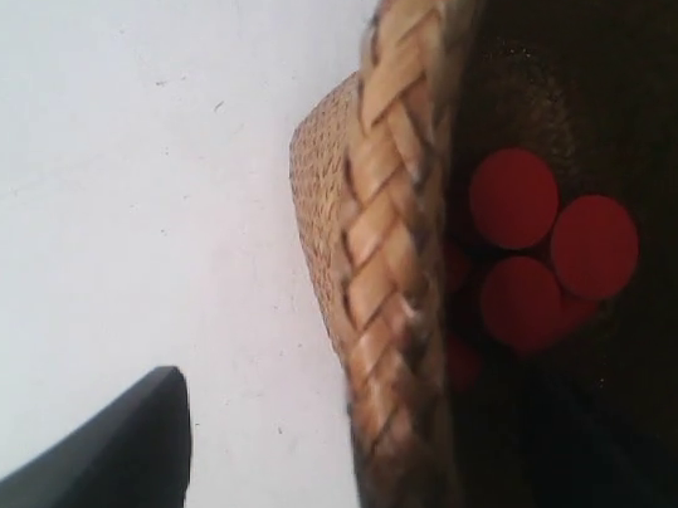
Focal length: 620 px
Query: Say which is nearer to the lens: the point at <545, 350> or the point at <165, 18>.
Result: point at <165, 18>
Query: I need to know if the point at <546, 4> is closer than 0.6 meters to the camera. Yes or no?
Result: yes
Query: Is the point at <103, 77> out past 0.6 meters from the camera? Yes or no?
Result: no
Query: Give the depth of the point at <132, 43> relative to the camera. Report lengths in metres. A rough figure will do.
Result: 0.29
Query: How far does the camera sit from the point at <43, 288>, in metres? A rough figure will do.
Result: 0.28
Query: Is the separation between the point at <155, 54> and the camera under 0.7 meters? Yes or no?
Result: yes
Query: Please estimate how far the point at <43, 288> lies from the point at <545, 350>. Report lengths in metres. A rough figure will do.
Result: 0.26
